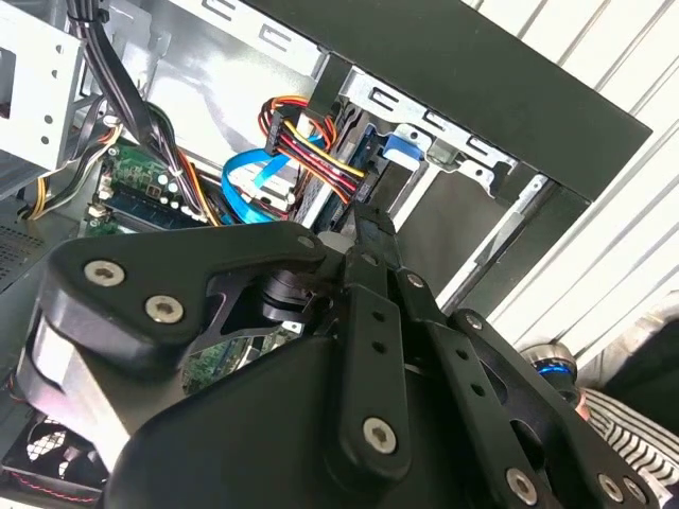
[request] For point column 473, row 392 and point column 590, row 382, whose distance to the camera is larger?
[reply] Point column 590, row 382
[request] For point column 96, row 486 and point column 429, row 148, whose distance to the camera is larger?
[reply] Point column 96, row 486
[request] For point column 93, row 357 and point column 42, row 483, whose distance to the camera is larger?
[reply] Point column 42, row 483
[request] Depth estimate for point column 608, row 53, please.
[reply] 32.0 centimeters
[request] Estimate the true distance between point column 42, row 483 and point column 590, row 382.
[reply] 80.3 centimeters
